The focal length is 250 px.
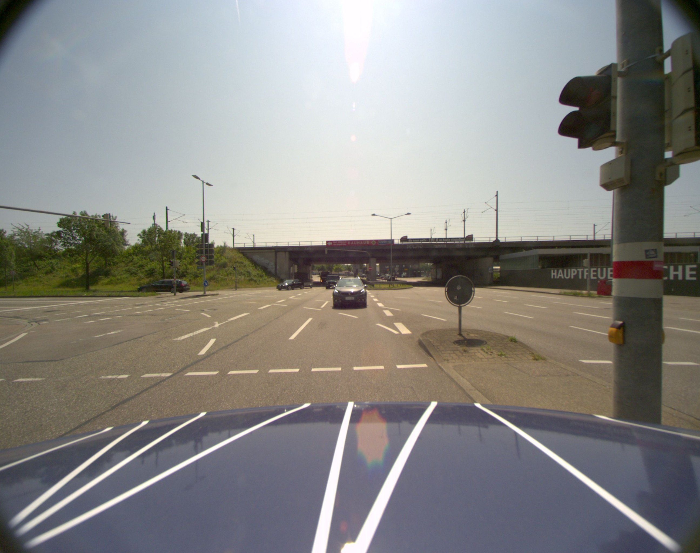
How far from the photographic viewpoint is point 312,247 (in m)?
44.3

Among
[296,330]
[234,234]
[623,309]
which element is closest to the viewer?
[623,309]

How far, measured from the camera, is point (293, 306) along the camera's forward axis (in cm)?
1435

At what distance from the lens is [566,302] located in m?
16.0

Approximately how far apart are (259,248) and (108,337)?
39.8 m

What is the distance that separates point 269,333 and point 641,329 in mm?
11558

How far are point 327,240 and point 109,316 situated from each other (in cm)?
3419

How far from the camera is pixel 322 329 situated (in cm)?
803

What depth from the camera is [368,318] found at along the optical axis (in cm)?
974

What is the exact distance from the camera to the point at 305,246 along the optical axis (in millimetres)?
44940

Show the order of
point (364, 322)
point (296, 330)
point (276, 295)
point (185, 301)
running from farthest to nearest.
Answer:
point (276, 295) → point (185, 301) → point (364, 322) → point (296, 330)

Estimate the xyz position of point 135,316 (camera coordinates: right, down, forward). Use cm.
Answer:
(-1029, 179, 1174)

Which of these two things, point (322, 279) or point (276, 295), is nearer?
point (276, 295)

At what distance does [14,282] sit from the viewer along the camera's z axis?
40.4m

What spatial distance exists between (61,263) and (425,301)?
64189 mm

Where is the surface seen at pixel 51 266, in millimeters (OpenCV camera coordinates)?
(-55650, -2392, 45624)

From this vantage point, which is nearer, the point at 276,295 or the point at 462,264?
the point at 276,295

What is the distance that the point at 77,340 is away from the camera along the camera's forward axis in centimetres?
752

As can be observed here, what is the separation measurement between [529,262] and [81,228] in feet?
188

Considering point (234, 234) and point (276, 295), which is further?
point (234, 234)

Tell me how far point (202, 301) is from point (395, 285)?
23.7m

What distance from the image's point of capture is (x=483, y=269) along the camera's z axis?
142 ft

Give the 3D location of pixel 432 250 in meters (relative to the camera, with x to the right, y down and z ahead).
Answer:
(14.49, -5.18, 43.88)
